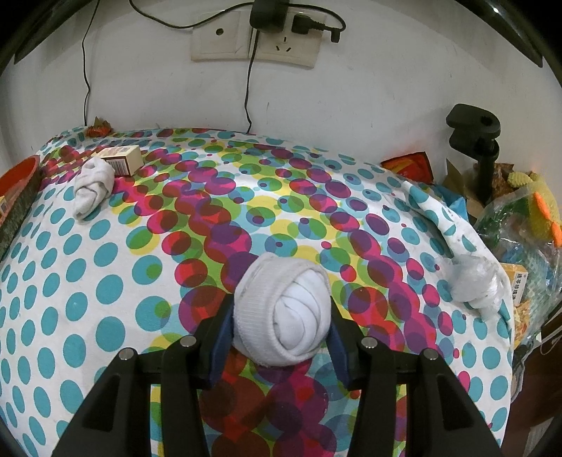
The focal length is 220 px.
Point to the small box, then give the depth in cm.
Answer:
(121, 160), 17.9 cm

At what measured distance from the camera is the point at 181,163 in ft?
0.73

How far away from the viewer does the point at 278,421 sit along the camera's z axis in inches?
3.35

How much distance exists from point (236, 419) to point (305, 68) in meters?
0.34

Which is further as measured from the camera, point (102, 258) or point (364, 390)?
point (102, 258)

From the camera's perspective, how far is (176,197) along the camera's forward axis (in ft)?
0.60

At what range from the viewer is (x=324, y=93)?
228 mm

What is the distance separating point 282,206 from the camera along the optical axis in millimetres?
192

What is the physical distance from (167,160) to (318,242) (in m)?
0.20

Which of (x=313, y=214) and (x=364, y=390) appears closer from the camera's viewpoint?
(x=364, y=390)

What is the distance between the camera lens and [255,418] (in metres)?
0.09

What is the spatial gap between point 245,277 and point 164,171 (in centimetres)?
18.0

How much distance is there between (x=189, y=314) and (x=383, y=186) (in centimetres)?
25.7

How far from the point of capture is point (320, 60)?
19.4cm

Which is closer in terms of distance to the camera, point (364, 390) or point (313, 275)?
point (364, 390)

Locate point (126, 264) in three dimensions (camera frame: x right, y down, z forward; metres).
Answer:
(-0.112, 0.016, 0.131)

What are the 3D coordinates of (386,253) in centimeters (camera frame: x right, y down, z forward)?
(9.7, 0.9, 17.3)

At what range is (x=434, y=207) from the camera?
18.5 cm
